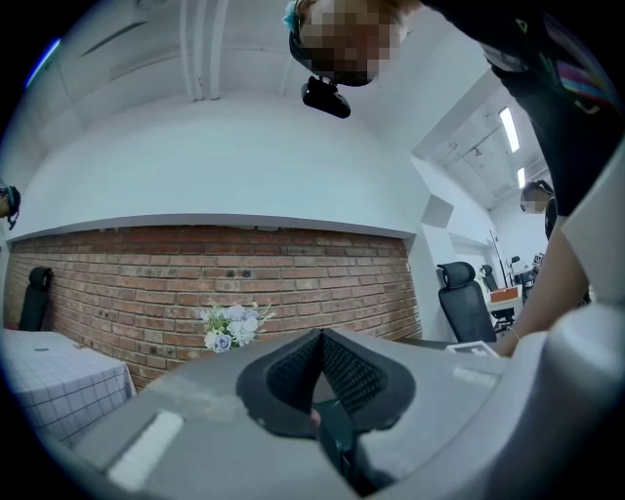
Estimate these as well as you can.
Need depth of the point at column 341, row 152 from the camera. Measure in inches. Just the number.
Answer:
37.8
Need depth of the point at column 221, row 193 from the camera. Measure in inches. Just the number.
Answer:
22.4
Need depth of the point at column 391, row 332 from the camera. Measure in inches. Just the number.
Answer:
28.8
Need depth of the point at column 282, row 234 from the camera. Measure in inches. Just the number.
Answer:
28.9
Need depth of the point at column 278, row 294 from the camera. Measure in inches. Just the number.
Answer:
24.8
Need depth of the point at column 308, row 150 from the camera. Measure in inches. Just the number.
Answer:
33.5
